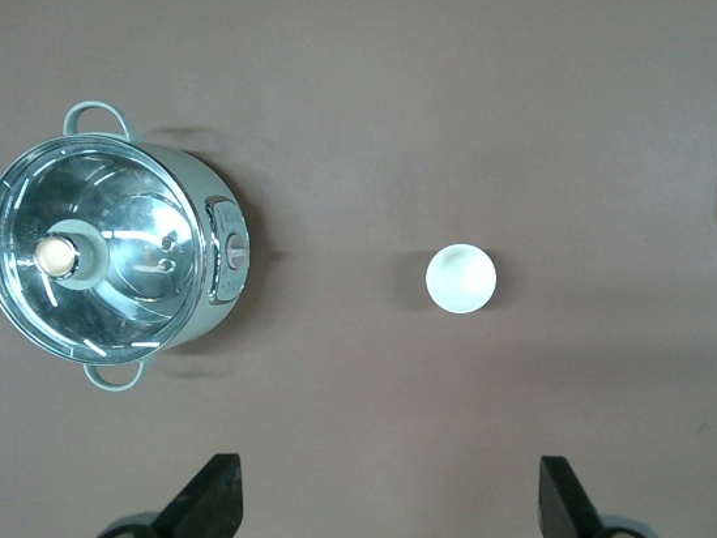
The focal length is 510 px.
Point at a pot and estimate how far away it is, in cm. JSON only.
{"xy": [126, 238], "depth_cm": 60.0}
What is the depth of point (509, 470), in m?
0.676
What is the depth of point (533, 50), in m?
0.603
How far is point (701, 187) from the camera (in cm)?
61.5
